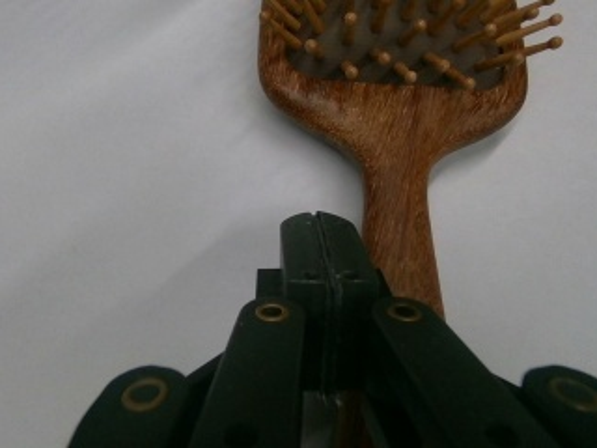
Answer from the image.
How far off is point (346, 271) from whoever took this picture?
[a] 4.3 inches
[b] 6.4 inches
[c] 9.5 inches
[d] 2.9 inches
d
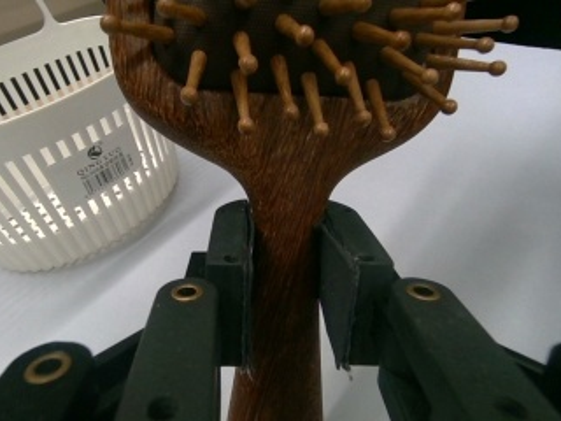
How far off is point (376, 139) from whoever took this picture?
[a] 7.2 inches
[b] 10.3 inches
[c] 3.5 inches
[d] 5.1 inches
c
